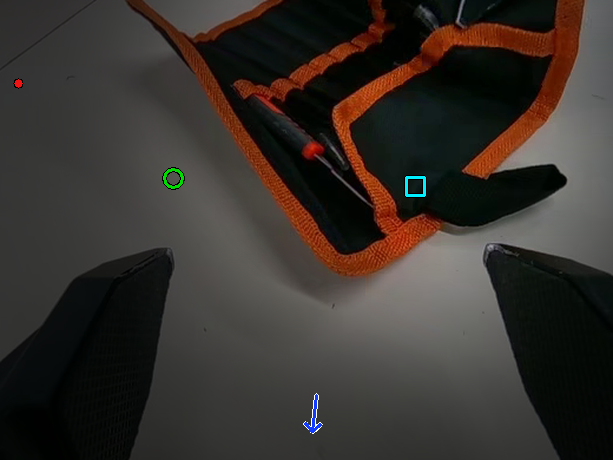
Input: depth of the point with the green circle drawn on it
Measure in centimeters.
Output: around 21.2 cm
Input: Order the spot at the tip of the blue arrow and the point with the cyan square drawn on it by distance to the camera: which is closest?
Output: the spot at the tip of the blue arrow
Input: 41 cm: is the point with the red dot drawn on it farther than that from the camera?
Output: no
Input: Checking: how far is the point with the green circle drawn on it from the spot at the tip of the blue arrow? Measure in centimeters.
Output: around 12.6 cm
